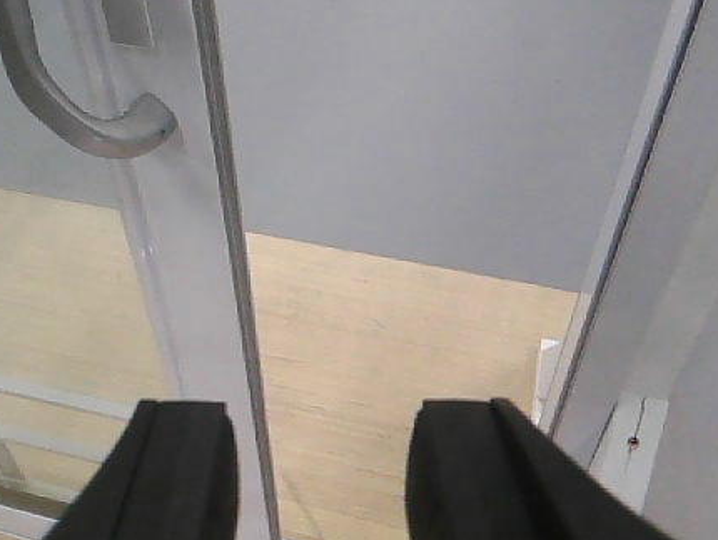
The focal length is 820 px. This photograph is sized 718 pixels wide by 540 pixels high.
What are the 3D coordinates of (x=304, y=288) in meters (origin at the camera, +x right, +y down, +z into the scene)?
(-0.089, 0.030, 1.385)

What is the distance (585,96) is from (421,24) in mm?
438

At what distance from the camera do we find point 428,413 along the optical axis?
110mm

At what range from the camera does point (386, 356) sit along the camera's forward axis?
4.261 feet

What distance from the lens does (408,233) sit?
59.46 inches

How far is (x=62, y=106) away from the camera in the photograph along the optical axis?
427 mm

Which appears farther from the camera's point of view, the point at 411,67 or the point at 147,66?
the point at 411,67

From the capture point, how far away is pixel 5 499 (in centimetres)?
105.1

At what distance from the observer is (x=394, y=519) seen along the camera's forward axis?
1119mm

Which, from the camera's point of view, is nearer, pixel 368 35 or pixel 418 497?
pixel 418 497

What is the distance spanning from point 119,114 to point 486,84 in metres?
1.429

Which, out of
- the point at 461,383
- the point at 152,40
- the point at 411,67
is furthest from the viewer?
the point at 411,67

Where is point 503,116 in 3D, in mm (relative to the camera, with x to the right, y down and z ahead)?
(307, -326, 1757)

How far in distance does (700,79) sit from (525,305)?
100.0 centimetres

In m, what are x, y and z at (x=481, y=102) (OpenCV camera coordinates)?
(0.266, -0.361, 1.787)

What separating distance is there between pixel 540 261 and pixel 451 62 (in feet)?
2.051

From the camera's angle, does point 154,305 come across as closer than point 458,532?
No

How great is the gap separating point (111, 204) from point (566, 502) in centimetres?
53.8

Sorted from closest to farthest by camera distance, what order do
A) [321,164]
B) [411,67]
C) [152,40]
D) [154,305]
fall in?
[152,40]
[154,305]
[321,164]
[411,67]

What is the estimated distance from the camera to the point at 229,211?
555 mm

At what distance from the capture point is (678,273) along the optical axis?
1.678 ft

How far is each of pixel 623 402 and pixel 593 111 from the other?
4.168 feet

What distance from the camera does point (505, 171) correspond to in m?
1.638
